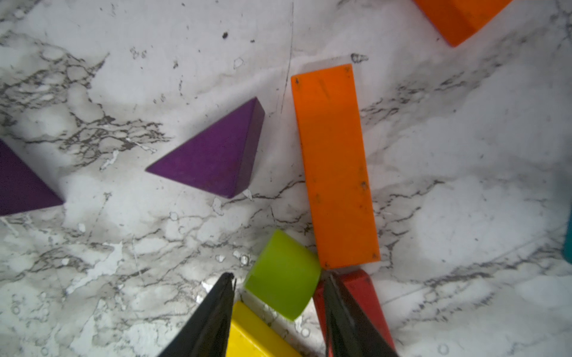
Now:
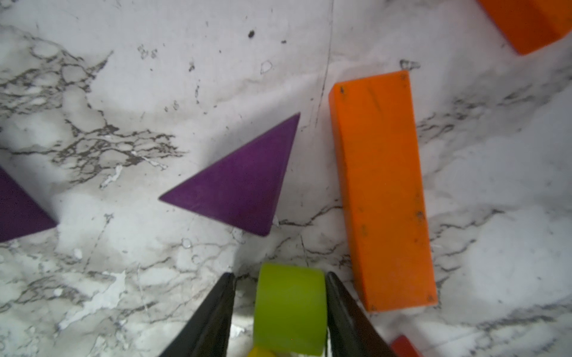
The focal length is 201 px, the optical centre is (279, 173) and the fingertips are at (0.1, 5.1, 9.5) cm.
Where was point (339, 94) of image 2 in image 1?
[295, 84]
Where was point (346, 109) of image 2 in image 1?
[301, 96]
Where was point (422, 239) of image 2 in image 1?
[366, 205]
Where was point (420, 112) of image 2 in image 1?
[369, 98]
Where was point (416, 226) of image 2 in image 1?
[361, 194]
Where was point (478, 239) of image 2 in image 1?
[423, 206]
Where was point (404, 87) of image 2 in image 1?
[348, 77]
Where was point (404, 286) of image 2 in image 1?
[352, 246]
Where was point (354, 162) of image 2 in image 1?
[308, 140]
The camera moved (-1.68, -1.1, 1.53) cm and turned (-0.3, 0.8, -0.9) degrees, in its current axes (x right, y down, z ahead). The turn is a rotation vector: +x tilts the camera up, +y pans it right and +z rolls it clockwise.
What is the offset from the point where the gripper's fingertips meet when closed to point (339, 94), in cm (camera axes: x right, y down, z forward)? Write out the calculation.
Same point in image 1: (295, 84)
Lens distortion: small
Without the rotation = (295, 84) rotated by (0.3, -0.8, 0.9) degrees = (294, 83)
Disparity in x = 294 − 339 = -45 px
Pixels from centre = 294 − 279 = 15 px
Depth = (focal length × move right − pixels from centre × move ahead) / disparity = (201 × (-1.68) − 15 × 1.53) / (-45) = (-337.68 − 22.95) / (-45) = -360.63 / (-45) = 8.0 cm
Right of the camera ≈ 2.4 cm
Down from the camera ≈ -3.0 cm
From the fingertips = (right, down, depth) − fingertips = (2.4, -3.0, 8.0) − (0.1, 5.1, 9.5) = (2.3, -8.1, -1.5) cm
Between the fingers? no
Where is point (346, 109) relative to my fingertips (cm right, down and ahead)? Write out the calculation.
Same point in image 1: (301, 96)
Lens distortion: small
Without the rotation = (301, 96) rotated by (0.3, -0.8, 0.9) degrees = (299, 95)
Disparity in x = 299 − 346 = -47 px
Pixels from centre = 299 − 279 = 20 px
Depth = (focal length × move right − pixels from centre × move ahead) / disparity = (201 × (-1.68) − 20 × 1.53) / (-47) = (-337.68 − 30.6) / (-47) = -368.28 / (-47) = 7.8 cm
Right of the camera = (x − centre x) × depth / focal length = (346 − 279) × 7.8 / 201 = 2.6 cm
Down from the camera = (y − centre y) × depth / focal length = (109 − 173) × 7.8 / 201 = -2.5 cm
From the fingertips = (right, down, depth) − fingertips = (2.6, -2.5, 7.8) − (0.1, 5.1, 9.5) = (2.5, -7.6, -1.7) cm
Between the fingers? no
